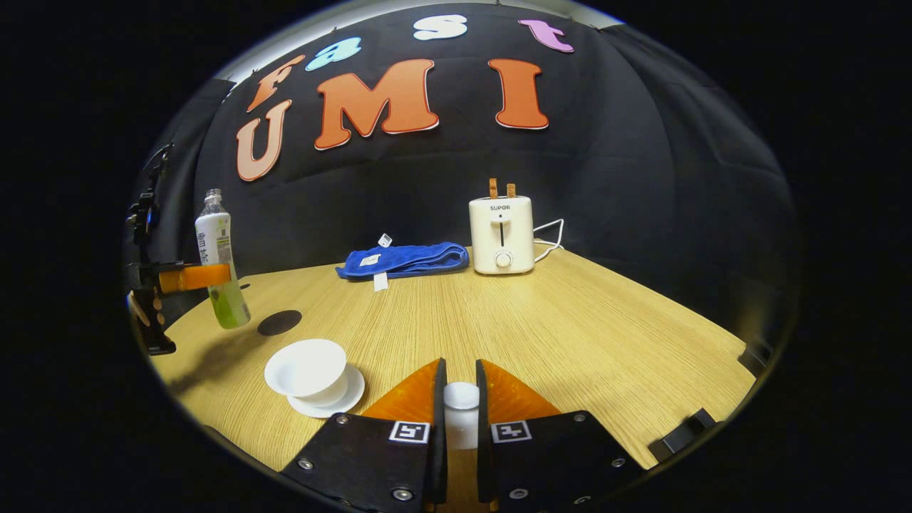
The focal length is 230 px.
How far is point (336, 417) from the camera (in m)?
0.060
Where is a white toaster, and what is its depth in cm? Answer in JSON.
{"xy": [499, 214], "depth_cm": 41.9}
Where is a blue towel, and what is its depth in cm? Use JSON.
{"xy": [403, 261], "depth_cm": 53.9}
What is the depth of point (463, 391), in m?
0.102
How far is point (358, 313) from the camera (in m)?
0.359
